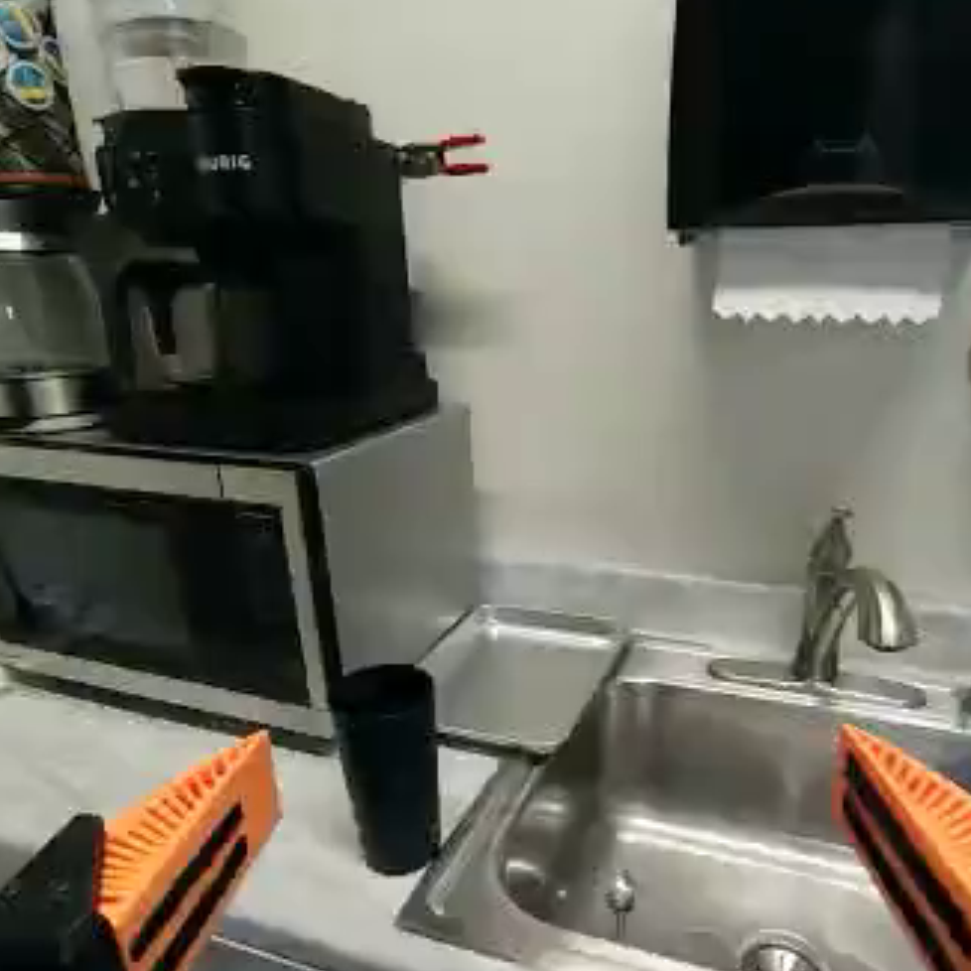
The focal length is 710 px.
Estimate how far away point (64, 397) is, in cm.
80.4
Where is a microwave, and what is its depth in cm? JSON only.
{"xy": [201, 579], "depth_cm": 72.8}
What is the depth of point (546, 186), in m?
0.882
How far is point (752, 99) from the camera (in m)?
0.595
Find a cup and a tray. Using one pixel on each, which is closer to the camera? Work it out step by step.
Cup: at (412, 823), depth: about 61.0 cm
Tray: at (516, 674), depth: about 93.5 cm
Depths: 61.0 < 93.5
Answer: cup
